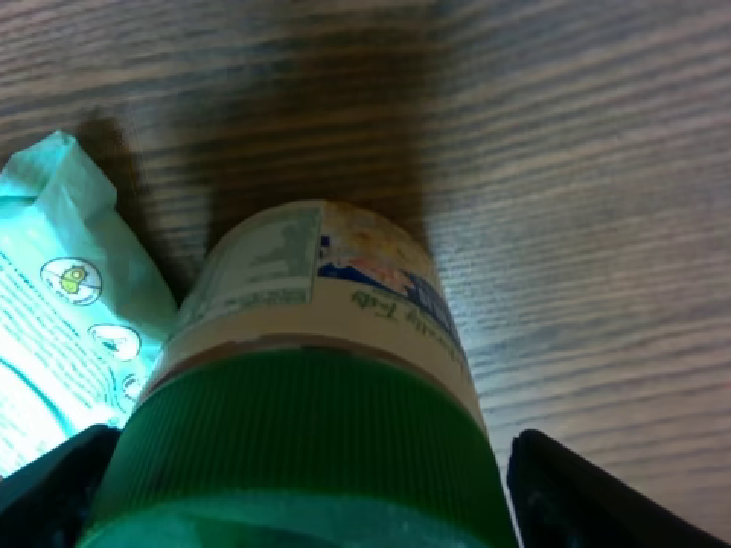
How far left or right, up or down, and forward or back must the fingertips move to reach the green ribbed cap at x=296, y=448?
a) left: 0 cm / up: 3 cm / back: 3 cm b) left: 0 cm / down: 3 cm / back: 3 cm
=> a
